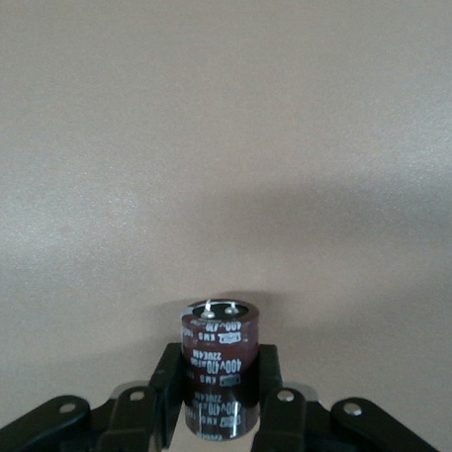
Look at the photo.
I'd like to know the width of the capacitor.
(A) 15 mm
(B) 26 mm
B
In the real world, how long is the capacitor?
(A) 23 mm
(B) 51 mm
B
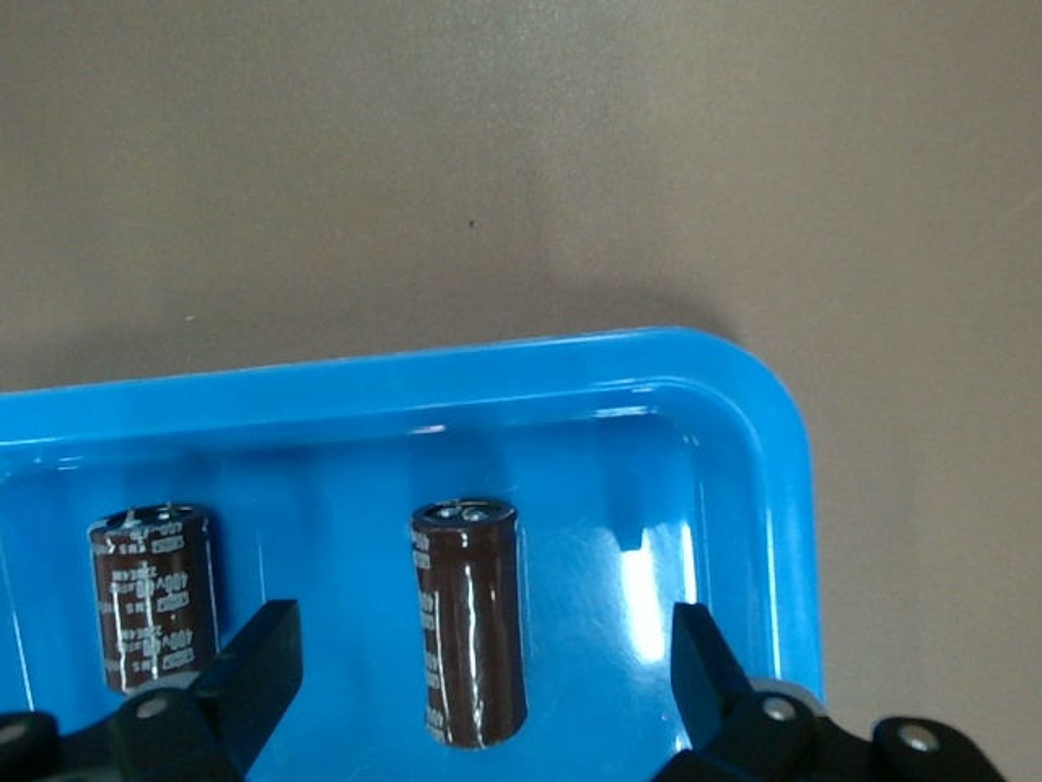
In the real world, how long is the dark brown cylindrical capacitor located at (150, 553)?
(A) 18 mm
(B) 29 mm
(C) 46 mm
C
